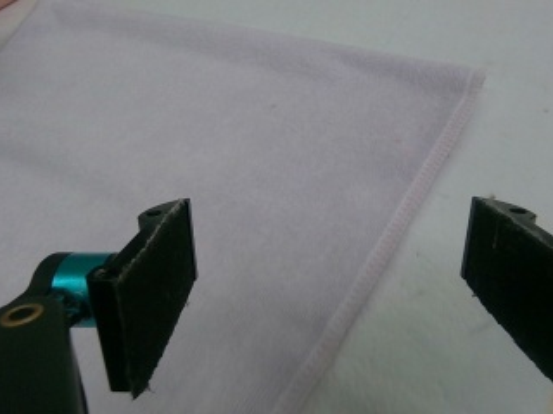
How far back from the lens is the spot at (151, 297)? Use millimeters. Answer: Close to 78 mm.
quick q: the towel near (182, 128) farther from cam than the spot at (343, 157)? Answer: Yes
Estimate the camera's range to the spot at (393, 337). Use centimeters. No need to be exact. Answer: The spot at (393, 337) sits about 13 cm away.
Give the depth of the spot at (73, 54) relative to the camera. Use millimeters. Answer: Looks like 308 mm.
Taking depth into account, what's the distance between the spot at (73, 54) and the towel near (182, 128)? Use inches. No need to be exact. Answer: Around 6 in, point to point.
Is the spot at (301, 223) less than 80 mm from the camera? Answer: No
